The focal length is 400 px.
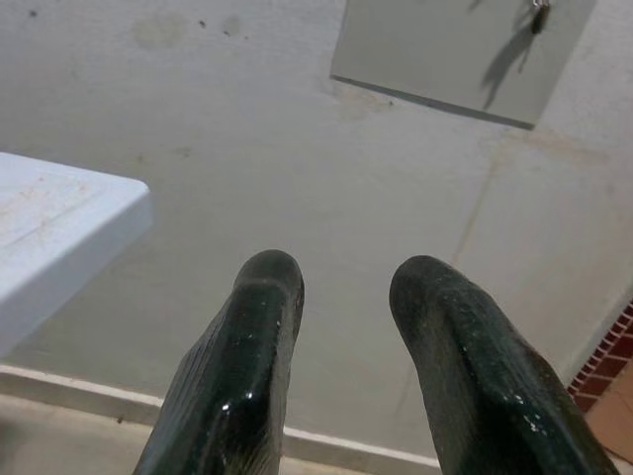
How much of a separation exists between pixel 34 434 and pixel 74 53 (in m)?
0.768

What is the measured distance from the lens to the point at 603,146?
568 mm

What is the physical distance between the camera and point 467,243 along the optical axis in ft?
2.138

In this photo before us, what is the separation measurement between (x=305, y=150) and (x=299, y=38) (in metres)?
0.152

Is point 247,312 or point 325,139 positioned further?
point 325,139

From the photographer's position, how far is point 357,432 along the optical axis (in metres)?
0.875

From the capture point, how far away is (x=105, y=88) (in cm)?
58.3

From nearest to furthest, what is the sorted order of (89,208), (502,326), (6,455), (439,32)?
(502,326) → (89,208) → (439,32) → (6,455)

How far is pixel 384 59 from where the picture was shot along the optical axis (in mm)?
535

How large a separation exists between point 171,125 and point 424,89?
37.0 cm

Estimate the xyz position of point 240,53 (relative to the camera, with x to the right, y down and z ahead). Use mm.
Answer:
(-110, -250, 548)

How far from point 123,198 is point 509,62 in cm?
49.3

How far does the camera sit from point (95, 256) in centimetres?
31.3

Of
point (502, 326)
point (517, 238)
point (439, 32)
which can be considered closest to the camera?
point (502, 326)

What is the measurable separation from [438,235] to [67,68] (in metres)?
0.607

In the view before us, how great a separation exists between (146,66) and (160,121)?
0.076 meters

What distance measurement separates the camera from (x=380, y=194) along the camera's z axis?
62.4 cm

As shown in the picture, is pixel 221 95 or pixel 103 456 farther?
pixel 103 456

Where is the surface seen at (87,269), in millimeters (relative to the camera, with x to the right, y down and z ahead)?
(-178, 25, 304)

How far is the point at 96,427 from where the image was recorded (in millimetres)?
869

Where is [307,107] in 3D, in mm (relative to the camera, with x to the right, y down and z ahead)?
(-20, -184, 572)

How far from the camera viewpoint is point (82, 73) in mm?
576

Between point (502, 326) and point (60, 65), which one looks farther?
point (60, 65)
